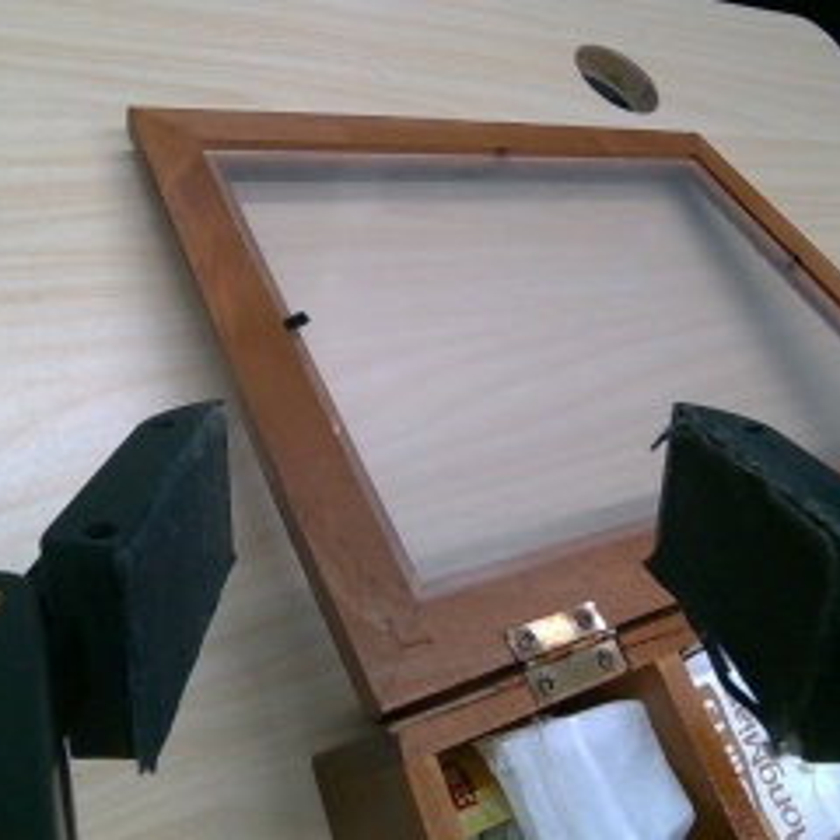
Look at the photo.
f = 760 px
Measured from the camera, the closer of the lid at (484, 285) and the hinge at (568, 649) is the hinge.
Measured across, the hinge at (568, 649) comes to 1.5cm.
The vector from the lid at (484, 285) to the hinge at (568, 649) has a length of 15.2cm.
